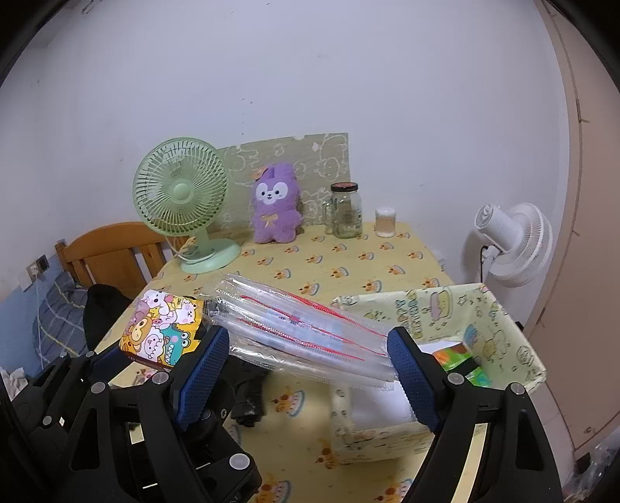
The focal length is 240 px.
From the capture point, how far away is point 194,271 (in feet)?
1.818

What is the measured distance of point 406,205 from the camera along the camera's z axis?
27.53 inches

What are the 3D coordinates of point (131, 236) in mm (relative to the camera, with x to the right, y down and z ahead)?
(-685, -117, 735)

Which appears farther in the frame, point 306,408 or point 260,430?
point 306,408

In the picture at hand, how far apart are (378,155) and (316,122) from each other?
0.204 metres

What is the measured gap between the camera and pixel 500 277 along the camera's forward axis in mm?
572

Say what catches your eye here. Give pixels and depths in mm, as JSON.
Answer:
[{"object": "yellow patterned fabric box", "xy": [504, 333], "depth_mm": 184}, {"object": "white fan", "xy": [508, 240], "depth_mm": 532}, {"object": "green-orange packet", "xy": [457, 356], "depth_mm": 231}]

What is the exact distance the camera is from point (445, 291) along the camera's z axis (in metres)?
0.243

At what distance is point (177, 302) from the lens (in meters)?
0.137

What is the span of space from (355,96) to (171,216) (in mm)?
575

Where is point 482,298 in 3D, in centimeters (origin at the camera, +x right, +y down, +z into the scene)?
(21.2, 3.8, 23.3)

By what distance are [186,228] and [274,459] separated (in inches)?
18.37

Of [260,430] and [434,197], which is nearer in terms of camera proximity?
[260,430]

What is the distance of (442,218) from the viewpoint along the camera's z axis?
2.337 ft

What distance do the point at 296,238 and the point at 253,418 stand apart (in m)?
0.507

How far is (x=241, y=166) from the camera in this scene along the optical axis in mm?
659

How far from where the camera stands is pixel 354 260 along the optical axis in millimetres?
523

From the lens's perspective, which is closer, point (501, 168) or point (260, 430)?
point (260, 430)
